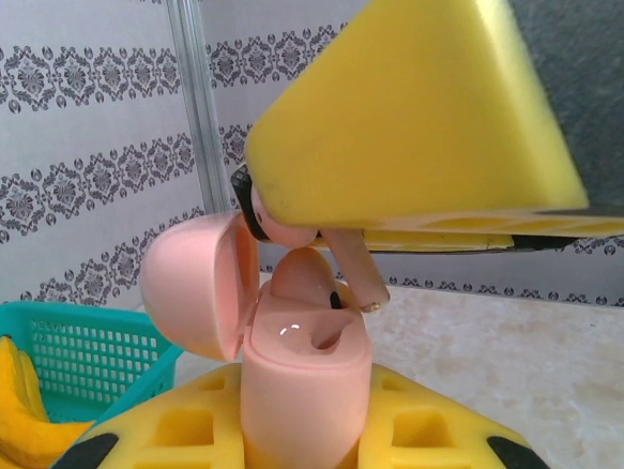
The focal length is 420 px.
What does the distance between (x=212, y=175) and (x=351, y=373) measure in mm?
740

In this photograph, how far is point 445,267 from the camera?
0.678 m

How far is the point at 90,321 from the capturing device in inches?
16.27

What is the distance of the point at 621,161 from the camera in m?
0.047

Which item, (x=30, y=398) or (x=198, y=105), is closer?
(x=30, y=398)

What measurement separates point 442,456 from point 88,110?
0.611 meters

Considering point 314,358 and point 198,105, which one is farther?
point 198,105

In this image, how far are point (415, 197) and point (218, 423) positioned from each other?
0.046 m

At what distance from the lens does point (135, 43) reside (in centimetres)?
61.0

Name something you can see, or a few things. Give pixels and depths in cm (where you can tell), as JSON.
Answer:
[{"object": "pink case", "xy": [305, 378], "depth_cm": 5.7}, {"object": "pale pink earbud", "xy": [284, 231]}]

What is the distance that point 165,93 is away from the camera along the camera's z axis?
26.44 inches

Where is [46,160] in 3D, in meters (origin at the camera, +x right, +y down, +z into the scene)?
(-0.322, -0.090, 0.496)

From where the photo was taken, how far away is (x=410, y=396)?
73 mm

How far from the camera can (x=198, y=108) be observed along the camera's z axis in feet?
2.359

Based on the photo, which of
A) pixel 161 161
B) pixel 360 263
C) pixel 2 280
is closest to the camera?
pixel 360 263

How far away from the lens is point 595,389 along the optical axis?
0.405 m

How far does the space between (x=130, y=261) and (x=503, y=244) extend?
0.618 m

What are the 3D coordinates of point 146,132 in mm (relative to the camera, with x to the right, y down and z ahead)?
(-256, -158, 640)
